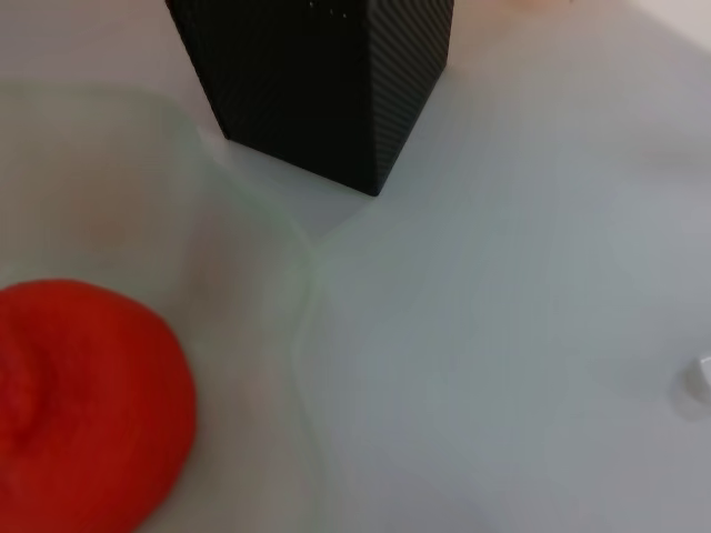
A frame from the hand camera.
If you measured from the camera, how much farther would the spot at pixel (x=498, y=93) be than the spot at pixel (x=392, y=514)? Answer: 5.7 cm
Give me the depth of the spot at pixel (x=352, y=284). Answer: 25.6 cm
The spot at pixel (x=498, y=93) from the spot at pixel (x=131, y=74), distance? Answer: 15.8 cm
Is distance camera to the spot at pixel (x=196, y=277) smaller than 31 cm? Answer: yep
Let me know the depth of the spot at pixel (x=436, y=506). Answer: 22.5 cm
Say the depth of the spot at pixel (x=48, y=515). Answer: 18.2 cm
